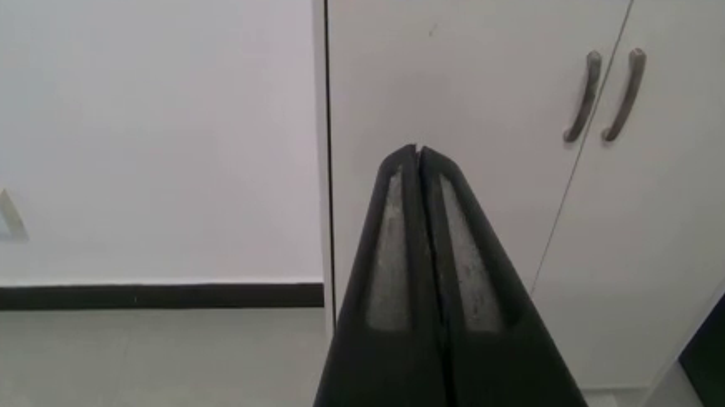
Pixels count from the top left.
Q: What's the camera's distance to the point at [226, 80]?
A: 80.2cm.
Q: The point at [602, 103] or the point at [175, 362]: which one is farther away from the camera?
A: The point at [175, 362].
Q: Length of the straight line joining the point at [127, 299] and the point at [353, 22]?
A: 88.2cm.
